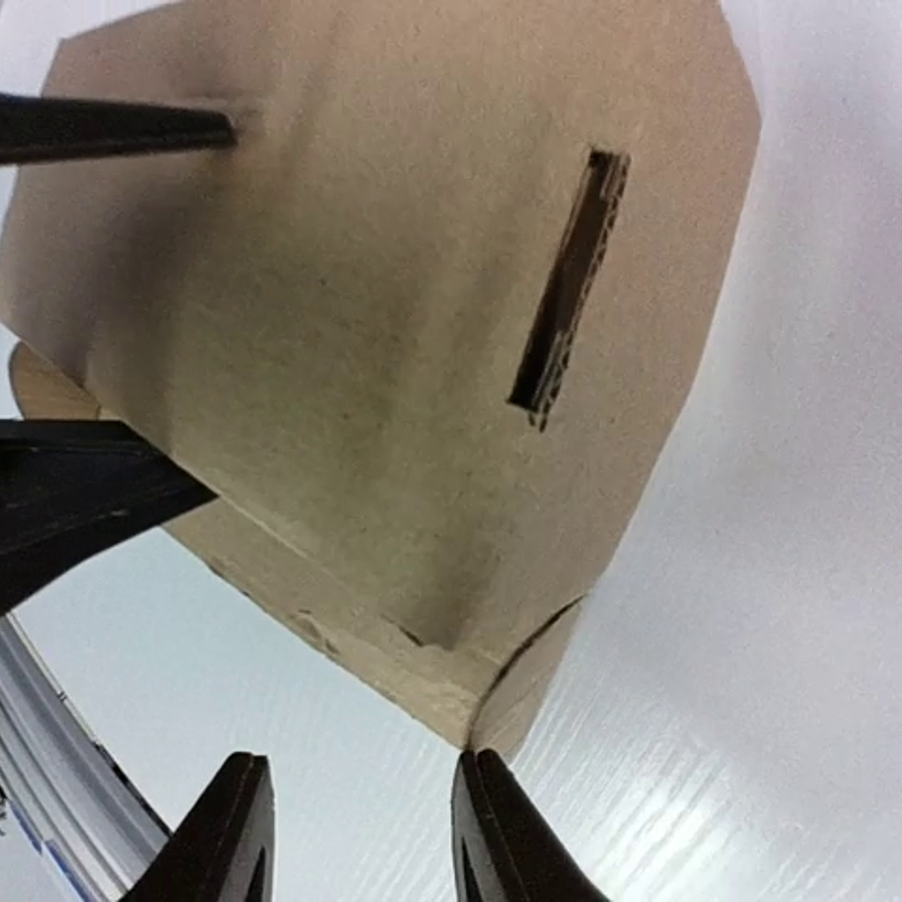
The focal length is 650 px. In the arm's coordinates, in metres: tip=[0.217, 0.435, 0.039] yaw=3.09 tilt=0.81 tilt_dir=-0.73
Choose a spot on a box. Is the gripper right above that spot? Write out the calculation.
Box: at (408, 320)
Spot straight below the gripper: (483, 707)
Error right in the image ≈ 0.018 m, ignoring height (the point only appears left of the landing spot because of the viewpoint)
Error up in the image ≈ 0.067 m
Image right, in the arm's axes = (cos(yaw), sin(yaw)) = (cos(3.09), sin(3.09)) = (-0.999, 0.052)
Image up, in the arm's axes = (-sin(yaw), cos(yaw)) = (-0.052, -0.999)
Move = error right · image right + error up · image up = 0.018 · (-0.999, 0.052) + 0.067 · (-0.052, -0.999) = (-0.021, -0.066) m
New position = tip + move = (0.217, 0.435) + (-0.021, -0.066) = (0.196, 0.369) m
Distance to move = √((-0.021)² + (-0.066)²) = 0.069 m
Lined up (within 0.02 m)? 0.069 ≥ 0.02, so no
